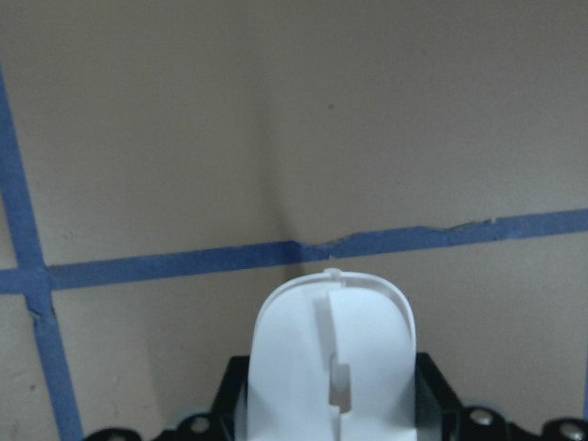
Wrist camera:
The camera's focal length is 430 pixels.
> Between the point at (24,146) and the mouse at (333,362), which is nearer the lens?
mouse at (333,362)
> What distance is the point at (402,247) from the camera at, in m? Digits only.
0.182
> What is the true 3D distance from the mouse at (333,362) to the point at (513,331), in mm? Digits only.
107
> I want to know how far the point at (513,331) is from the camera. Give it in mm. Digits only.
195
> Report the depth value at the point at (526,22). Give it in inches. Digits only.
6.6
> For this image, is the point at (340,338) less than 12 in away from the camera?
yes
